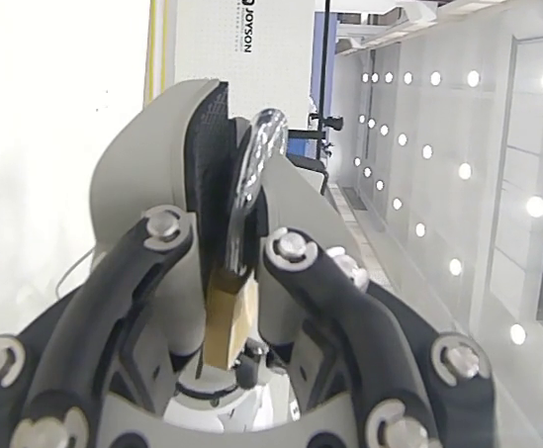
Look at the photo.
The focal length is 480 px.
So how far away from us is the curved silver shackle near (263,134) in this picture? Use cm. 14
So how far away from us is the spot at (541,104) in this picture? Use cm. 514
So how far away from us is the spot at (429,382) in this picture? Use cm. 10
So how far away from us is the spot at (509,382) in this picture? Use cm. 625
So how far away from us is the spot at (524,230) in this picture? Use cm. 560
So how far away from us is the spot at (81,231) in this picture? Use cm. 50
